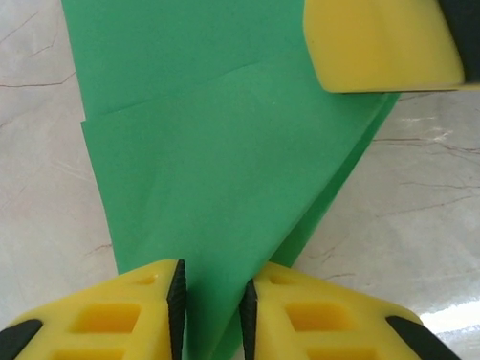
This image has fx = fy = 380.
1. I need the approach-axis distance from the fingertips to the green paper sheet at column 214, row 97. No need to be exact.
1in
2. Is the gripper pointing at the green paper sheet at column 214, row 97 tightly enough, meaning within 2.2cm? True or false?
False
